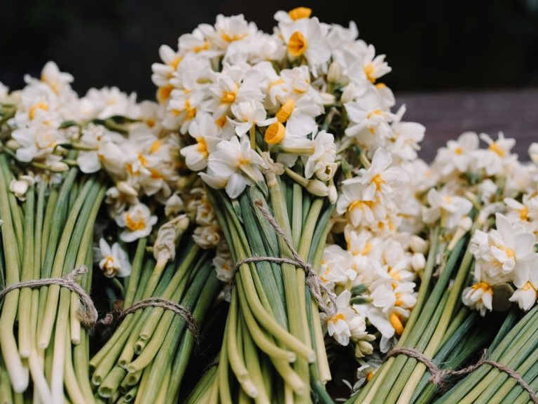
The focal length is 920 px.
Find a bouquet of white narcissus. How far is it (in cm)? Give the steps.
Location: (442, 268)
Edges: (393, 400), (481, 135)
Apparent size = sqrt((481 - 393)^2 + (400 - 135)^2) = 279 px
Real size: about 26.1 cm
Distance = focal length * real size / apparent size = 920 * 26.1 / 279 = 86.1 cm
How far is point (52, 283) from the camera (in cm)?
76.0
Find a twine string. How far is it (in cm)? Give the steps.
Location: (295, 261)
Edges: (255, 201), (335, 313)
Apparent size = sqrt((335 - 255)^2 + (313 - 201)^2) = 138 px
Real size: about 11.4 cm
Distance = focal length * real size / apparent size = 920 * 11.4 / 138 = 76.0 cm
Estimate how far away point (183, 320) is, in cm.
78.5
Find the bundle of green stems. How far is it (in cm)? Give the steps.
Location: (156, 328)
Edges: (120, 402), (195, 243)
Apparent size = sqrt((195 - 120)^2 + (402 - 243)^2) = 176 px
Real size: about 14.6 cm
Distance = focal length * real size / apparent size = 920 * 14.6 / 176 = 76.3 cm
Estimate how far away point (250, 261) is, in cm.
75.6
